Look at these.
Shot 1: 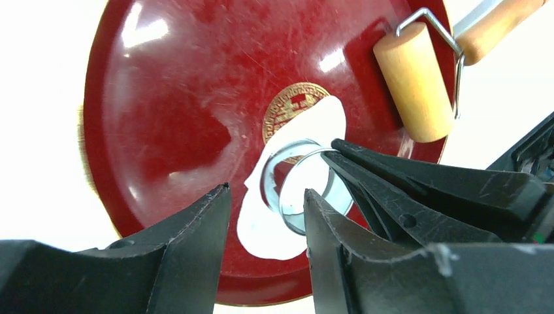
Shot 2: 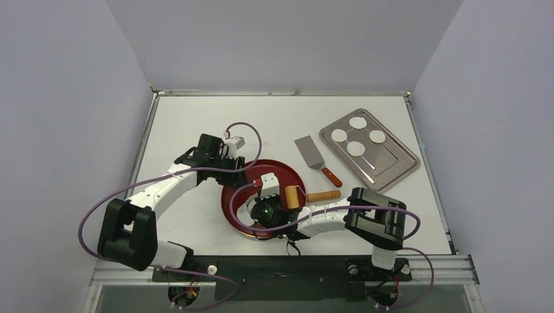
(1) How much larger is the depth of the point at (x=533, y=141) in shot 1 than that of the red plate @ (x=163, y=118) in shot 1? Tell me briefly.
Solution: Depth difference is 20.9 centimetres.
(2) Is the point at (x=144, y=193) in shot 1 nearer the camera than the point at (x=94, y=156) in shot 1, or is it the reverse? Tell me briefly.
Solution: It looks like the point at (x=94, y=156) in shot 1 is nearer.
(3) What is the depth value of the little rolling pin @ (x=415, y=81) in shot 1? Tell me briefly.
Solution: Looks like 22.2 centimetres.
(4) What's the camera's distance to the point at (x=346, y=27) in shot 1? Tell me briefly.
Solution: 22.2 centimetres or so.
